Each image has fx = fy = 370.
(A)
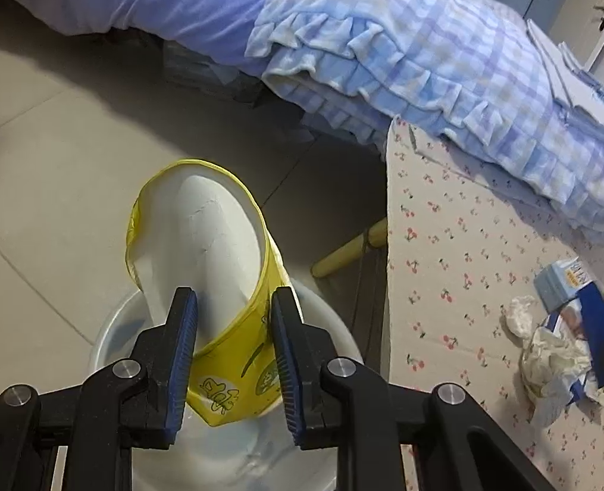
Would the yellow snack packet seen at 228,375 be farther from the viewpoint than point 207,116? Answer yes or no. no
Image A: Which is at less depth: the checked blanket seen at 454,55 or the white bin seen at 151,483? white bin
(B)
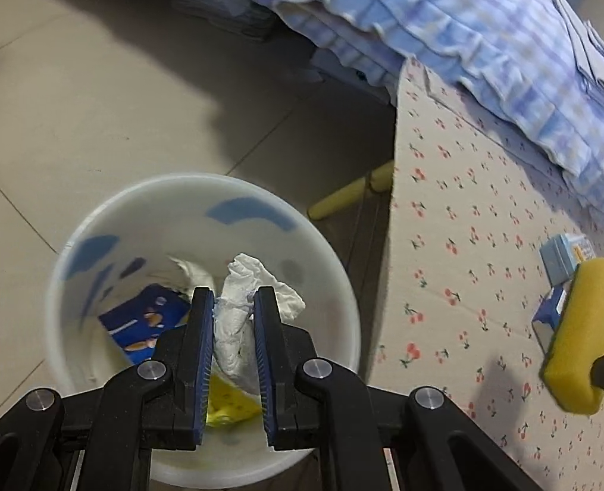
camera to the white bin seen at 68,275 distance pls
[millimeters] 161
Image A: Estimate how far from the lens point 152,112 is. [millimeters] 766
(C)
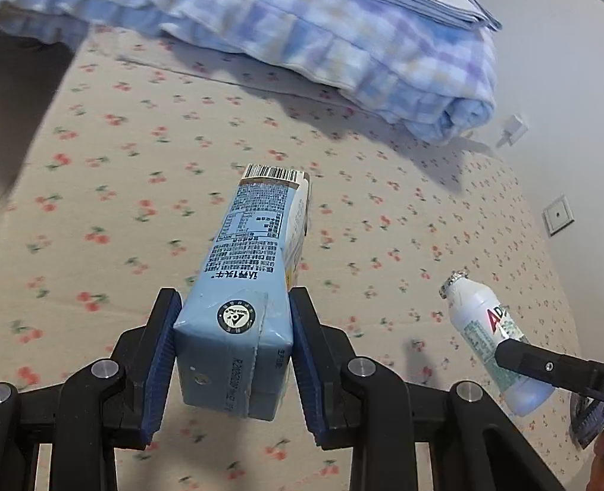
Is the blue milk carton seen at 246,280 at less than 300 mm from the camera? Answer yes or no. yes
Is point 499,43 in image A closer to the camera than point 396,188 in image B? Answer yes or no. no
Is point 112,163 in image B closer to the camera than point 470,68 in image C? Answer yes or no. no
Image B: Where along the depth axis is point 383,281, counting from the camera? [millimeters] 246
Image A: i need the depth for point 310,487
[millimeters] 200
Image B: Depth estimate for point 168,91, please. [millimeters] 632
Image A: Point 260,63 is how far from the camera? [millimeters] 540
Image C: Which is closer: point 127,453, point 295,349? point 295,349
